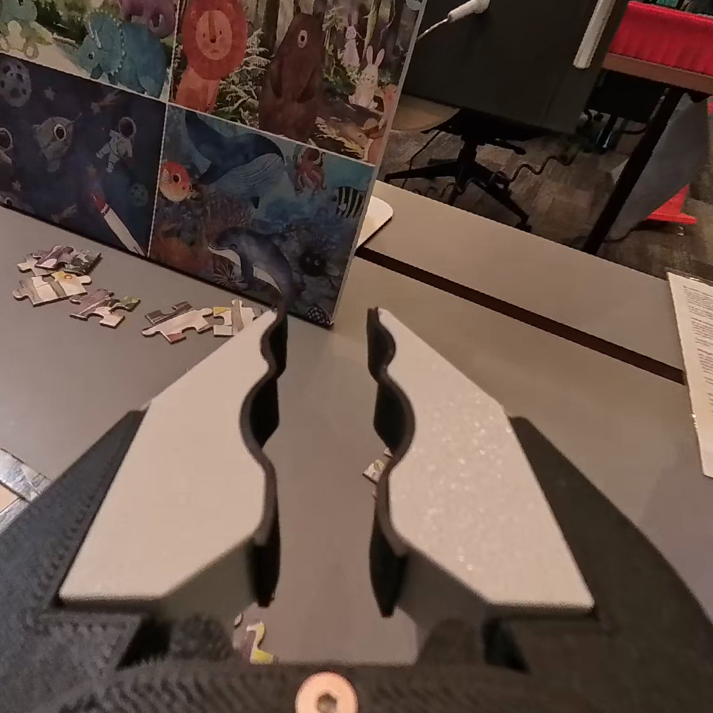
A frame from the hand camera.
1. Range to pixel [562, 234]?
Roughly 2.371 metres.
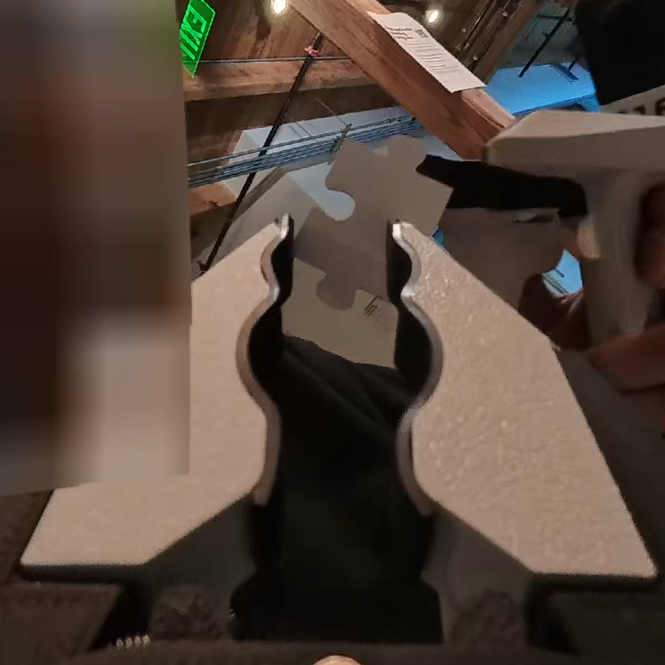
2. Range to pixel [288, 255]?
Roughly 0.122 metres.
